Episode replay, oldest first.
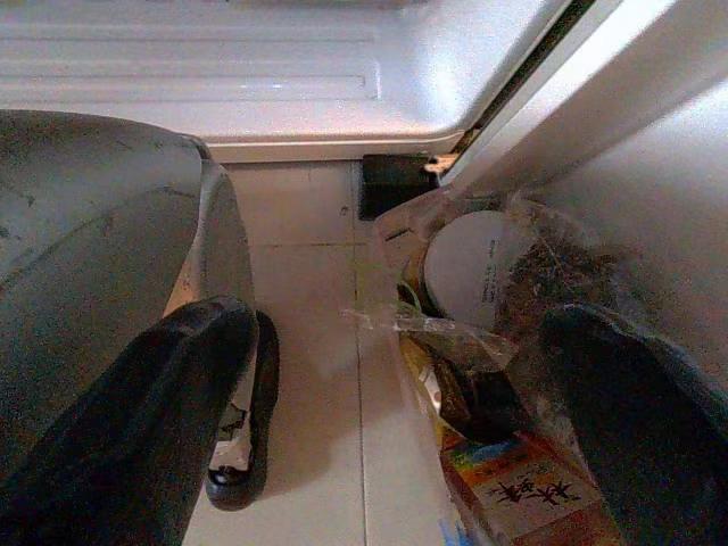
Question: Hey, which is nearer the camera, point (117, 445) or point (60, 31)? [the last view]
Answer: point (117, 445)

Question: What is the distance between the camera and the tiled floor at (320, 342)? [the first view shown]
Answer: 54.7 centimeters

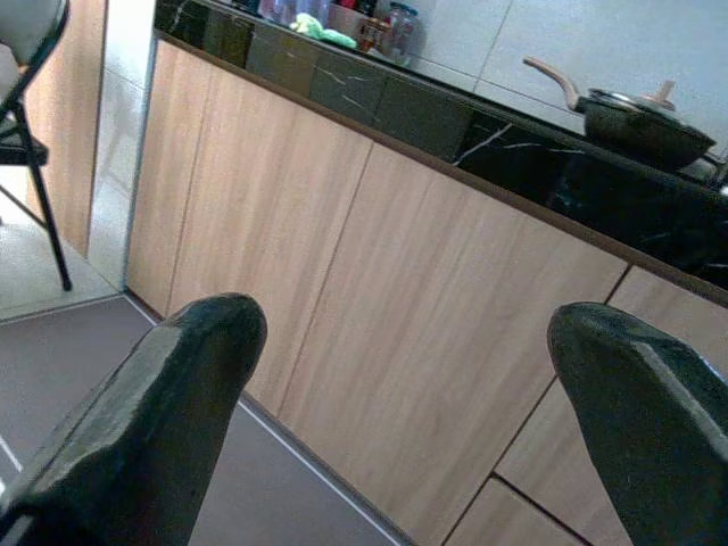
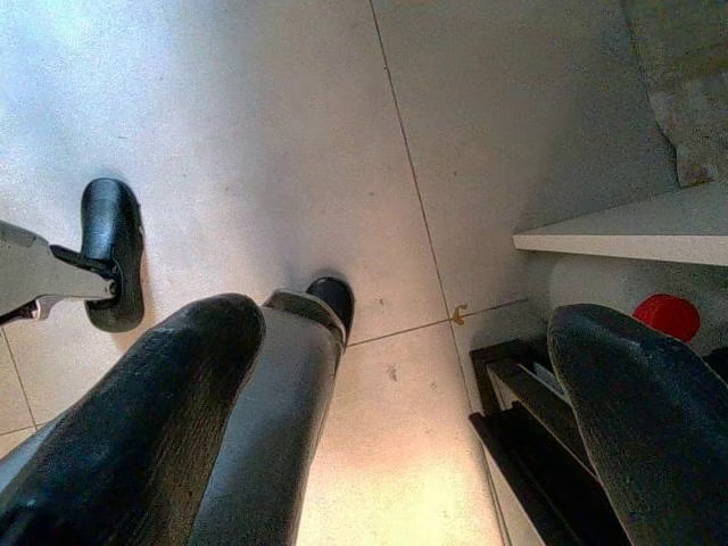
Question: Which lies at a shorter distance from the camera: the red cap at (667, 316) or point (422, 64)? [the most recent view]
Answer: the red cap at (667, 316)

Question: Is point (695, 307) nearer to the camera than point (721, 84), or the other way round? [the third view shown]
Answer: point (695, 307)

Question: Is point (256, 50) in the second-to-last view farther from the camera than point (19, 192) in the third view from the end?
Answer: yes

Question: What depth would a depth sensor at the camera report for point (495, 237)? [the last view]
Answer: 57.5 centimeters

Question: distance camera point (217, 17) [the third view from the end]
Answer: 37.6 centimeters

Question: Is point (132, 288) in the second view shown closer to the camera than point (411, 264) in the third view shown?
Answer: no

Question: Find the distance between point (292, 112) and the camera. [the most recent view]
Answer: 54.8 centimeters

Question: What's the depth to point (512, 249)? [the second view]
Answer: 66.3 centimeters

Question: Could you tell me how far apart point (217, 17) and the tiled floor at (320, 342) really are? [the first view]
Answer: 34.9 centimeters

